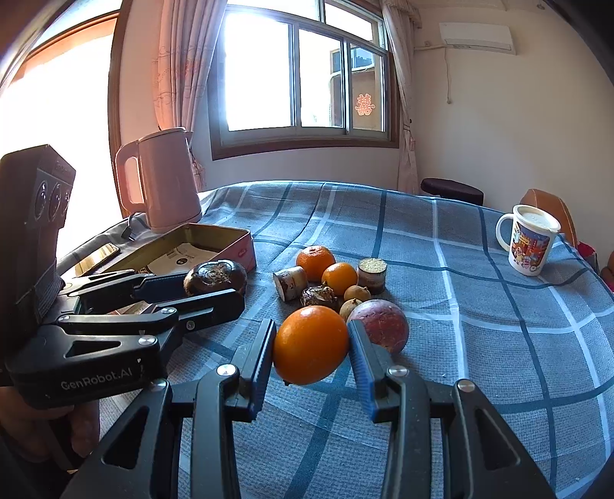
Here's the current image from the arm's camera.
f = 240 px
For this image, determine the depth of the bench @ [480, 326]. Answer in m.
0.199 m
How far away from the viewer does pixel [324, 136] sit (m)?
1.583 m
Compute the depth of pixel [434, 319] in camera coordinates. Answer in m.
0.216 m
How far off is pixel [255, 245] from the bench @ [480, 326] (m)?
0.339 m
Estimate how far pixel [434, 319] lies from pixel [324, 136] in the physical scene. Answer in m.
1.706 m
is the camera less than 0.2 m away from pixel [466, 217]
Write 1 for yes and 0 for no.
0
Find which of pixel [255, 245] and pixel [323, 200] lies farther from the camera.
pixel [323, 200]
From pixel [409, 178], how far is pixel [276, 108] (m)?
1.528 m
